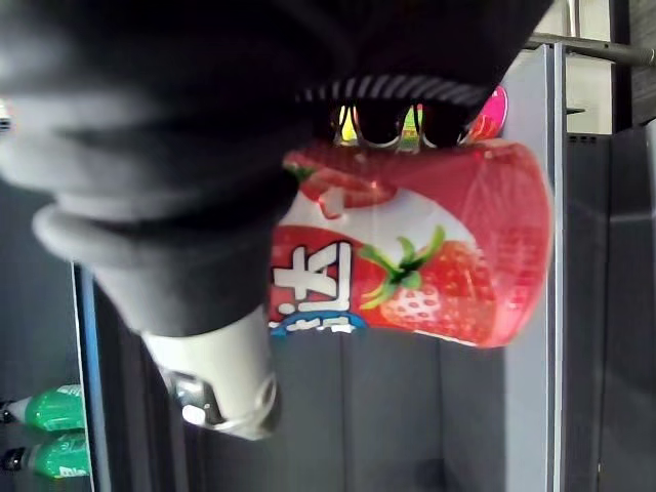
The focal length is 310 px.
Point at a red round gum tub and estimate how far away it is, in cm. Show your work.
Position in the image: (440, 257)
Opposite edges: (403, 330), (420, 153)
Apparent span = √((420 − 403)² + (330 − 153)²) = 178 px
Actual span ≈ 5.0 cm
Distance = focal length × actual span / apparent span = 310 × 5.0 / 178 = 8.7 cm
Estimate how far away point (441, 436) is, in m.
0.61
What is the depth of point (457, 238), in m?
0.08
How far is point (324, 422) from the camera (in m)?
0.58
